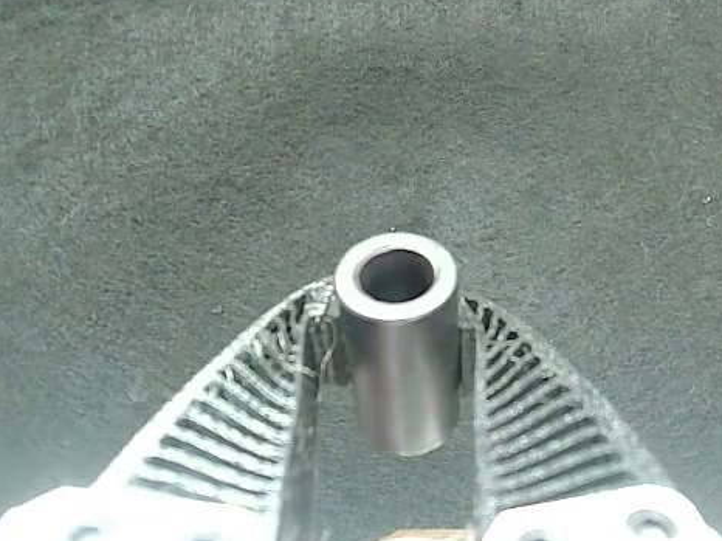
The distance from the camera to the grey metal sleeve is 5 in.
